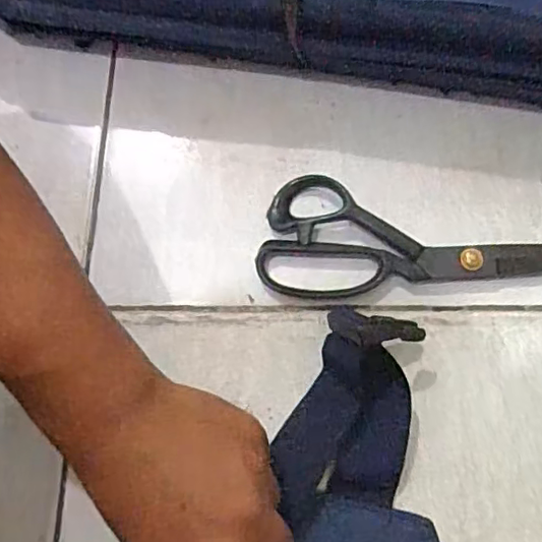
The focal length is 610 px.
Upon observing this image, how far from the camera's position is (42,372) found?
0.900 ft

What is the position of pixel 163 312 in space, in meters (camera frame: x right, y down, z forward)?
(-0.066, 0.025, 0.387)

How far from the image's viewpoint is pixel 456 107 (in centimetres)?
42.0

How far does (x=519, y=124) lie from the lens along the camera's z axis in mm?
412

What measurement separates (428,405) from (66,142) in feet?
0.955

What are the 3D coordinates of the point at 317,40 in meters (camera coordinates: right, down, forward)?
(0.031, -0.150, 0.385)

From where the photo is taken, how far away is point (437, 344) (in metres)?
0.371

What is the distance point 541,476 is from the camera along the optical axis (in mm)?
347

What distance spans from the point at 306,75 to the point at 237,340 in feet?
0.647

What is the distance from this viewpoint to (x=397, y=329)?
352 mm

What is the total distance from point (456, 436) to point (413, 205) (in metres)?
0.150

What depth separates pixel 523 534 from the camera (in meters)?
0.339

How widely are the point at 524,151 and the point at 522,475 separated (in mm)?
211

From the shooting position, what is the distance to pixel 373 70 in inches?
16.11

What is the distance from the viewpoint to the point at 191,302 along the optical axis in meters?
0.390

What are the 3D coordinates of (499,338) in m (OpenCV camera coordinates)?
(0.144, 0.041, 0.372)

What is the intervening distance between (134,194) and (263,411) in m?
0.171
